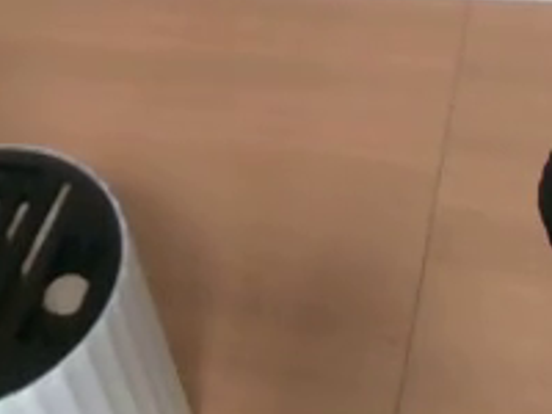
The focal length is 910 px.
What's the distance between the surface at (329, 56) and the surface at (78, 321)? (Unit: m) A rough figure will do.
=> My estimate is 0.45 meters.
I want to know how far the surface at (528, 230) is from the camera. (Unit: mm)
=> Somewhere near 624 millimeters.
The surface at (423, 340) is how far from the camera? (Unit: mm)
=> Roughly 568 millimeters from the viewpoint.
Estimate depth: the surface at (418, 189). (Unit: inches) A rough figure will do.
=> Roughly 26 inches.
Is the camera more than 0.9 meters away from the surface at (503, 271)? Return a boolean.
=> False
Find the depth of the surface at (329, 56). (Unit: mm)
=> It's 763 millimeters away.
